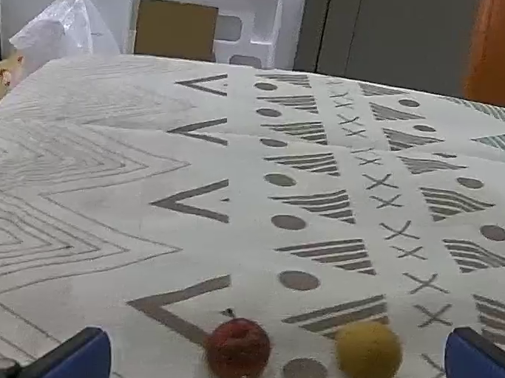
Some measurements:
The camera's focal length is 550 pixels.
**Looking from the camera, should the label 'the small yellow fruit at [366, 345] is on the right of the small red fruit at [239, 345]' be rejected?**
no

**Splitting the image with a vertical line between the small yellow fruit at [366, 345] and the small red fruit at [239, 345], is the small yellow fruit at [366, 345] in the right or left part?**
right

